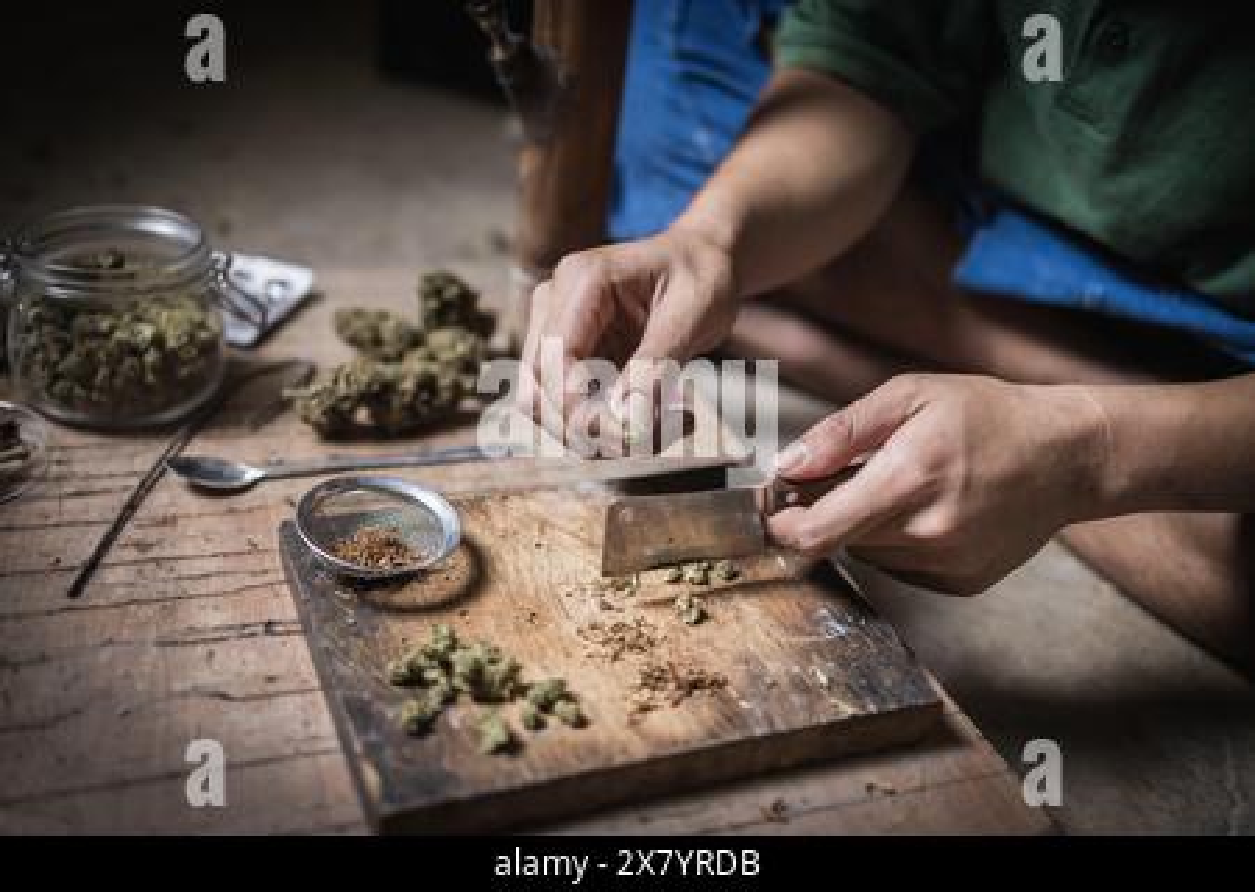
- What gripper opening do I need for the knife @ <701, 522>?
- 3.0 centimetres.
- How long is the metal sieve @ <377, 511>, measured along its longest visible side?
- 7.6 centimetres.
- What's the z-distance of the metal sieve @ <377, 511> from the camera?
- 85.7 centimetres.
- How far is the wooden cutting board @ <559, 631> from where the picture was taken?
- 80.7 centimetres.
